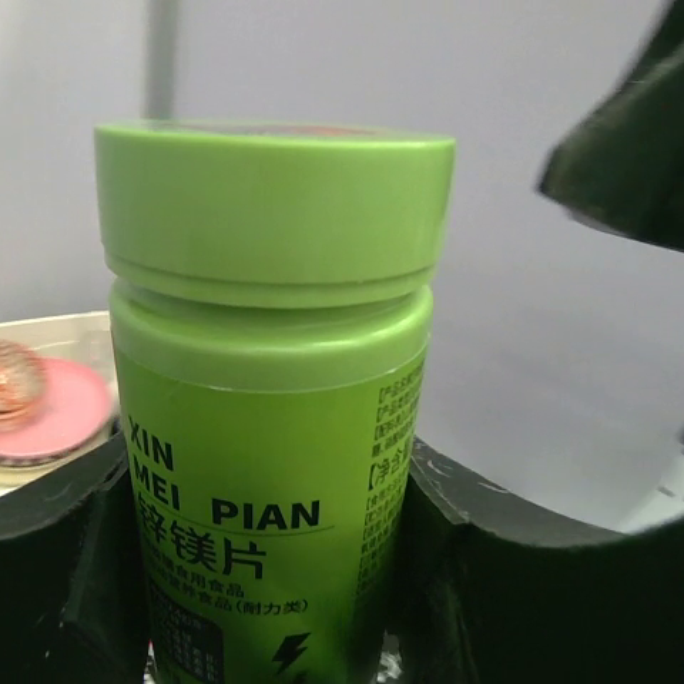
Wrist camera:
Question: Quick one: fingertip distance to the green bottle at [271, 250]?
Answer: approx 93mm

Question: How far are you from the green cap at [260, 214]? Measure from the fingertips.
Answer: roughly 95mm

